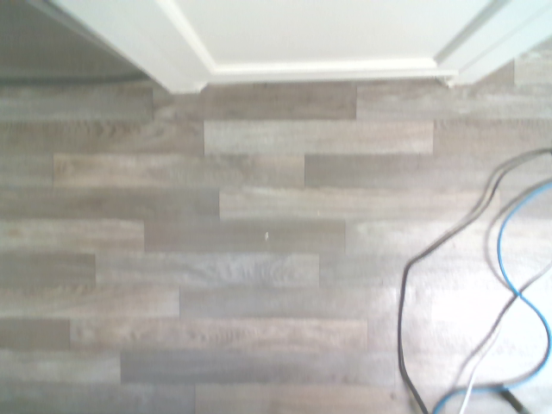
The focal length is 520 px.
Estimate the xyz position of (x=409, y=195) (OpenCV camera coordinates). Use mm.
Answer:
(260, -14, 1032)

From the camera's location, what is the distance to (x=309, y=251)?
103.9 centimetres

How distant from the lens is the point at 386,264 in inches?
40.82

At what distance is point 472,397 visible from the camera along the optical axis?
1.042m

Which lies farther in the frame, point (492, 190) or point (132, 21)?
point (492, 190)

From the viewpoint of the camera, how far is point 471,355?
103.8 centimetres

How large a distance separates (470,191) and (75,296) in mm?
810

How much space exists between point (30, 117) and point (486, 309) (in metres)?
0.974

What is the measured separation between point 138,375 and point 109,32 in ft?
2.242

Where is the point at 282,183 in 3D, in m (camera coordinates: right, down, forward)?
(0.011, -0.038, 1.037)

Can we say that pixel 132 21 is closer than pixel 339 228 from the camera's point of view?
Yes

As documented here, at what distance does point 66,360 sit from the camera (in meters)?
1.063

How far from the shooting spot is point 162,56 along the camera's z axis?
2.619ft

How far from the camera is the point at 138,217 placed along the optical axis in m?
1.046

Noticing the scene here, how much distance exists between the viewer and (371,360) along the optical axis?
1.045m

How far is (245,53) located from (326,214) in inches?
14.29

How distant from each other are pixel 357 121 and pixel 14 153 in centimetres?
68.3

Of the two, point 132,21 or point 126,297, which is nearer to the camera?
point 132,21

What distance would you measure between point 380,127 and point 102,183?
0.562 m

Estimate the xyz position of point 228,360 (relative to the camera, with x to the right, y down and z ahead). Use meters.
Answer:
(-0.098, 0.316, 1.053)

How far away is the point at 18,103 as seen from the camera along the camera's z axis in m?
1.042
